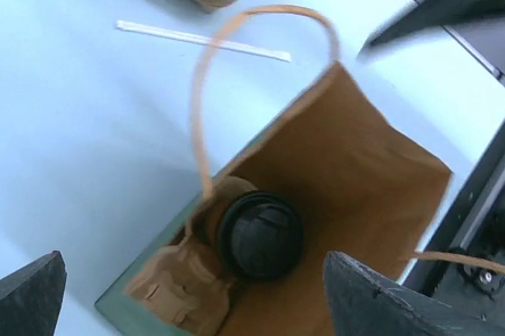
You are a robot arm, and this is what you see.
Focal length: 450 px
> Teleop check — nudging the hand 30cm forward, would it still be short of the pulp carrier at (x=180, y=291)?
no
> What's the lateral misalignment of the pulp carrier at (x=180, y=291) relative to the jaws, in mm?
left: 16
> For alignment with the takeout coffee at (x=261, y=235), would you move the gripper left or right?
right
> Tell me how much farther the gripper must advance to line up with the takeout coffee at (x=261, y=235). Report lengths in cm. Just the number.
16.9
